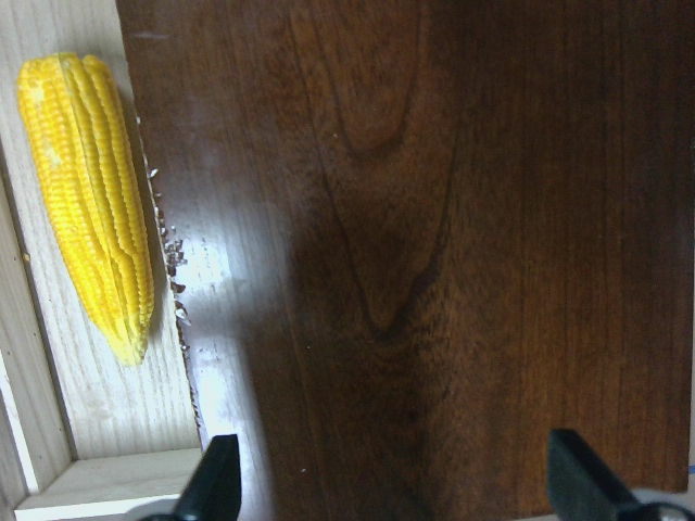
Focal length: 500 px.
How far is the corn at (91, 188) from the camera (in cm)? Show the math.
True size ≈ 18.0 cm
Endpoints: (56, 54), (138, 363)
Apparent size = √((138 − 56)² + (363 − 54)²) = 320 px
Depth = focal length × true size / apparent size = 500 × 18.0 / 320 = 28.1 cm
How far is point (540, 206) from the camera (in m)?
0.242
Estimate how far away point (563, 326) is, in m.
0.254
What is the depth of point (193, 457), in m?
0.344
